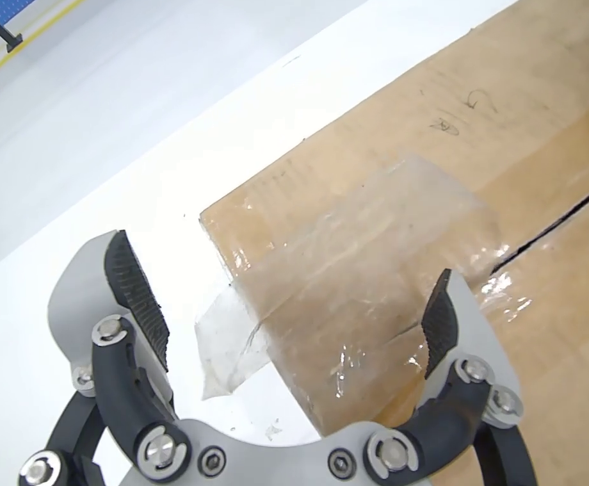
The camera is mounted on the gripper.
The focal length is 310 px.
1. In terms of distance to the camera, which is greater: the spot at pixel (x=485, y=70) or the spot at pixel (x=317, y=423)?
The spot at pixel (x=485, y=70), by depth.
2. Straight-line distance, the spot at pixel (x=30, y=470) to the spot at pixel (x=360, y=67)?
48.0 centimetres or so.
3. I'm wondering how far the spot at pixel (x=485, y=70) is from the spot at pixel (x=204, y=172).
~31.9 centimetres
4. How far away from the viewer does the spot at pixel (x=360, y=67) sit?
Maybe 41.5 centimetres.
